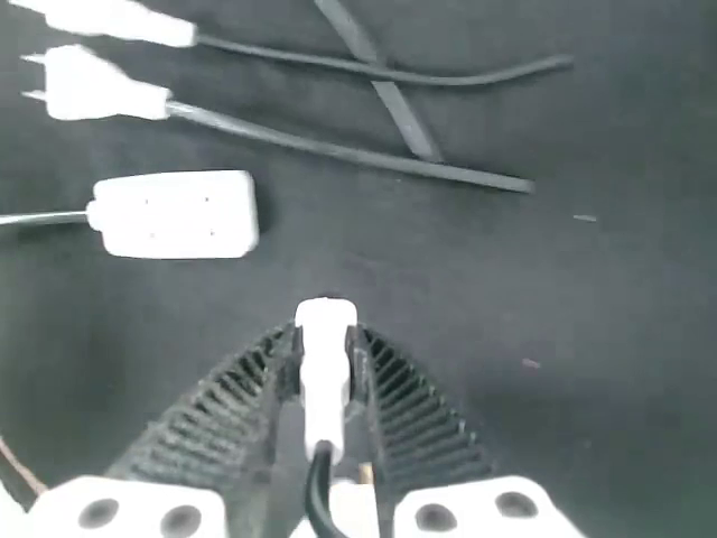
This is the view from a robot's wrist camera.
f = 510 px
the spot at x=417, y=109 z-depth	177 millimeters
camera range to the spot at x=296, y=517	235 millimeters
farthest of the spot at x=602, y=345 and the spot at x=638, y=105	the spot at x=602, y=345
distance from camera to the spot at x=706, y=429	206 millimeters
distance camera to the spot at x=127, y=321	211 millimeters
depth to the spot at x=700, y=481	214 millimeters
